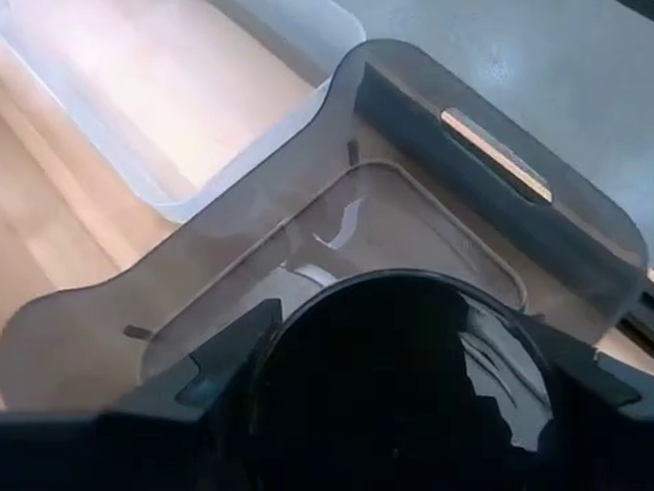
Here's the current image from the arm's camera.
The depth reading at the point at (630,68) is 123cm.
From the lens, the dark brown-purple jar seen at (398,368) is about 7cm away.
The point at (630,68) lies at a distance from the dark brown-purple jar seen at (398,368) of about 153cm.
